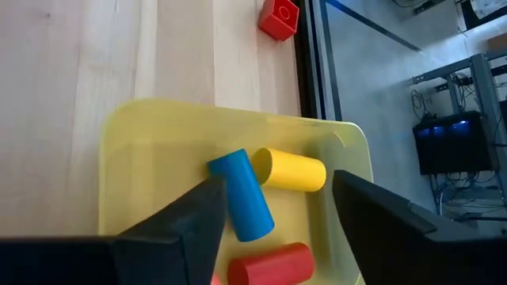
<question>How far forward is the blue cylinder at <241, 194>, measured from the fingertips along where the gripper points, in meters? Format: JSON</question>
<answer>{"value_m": 0.06}</answer>
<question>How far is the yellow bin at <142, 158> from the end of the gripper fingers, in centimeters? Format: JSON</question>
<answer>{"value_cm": 10}</answer>
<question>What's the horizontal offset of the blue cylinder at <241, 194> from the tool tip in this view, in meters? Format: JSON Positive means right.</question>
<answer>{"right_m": -0.02}</answer>
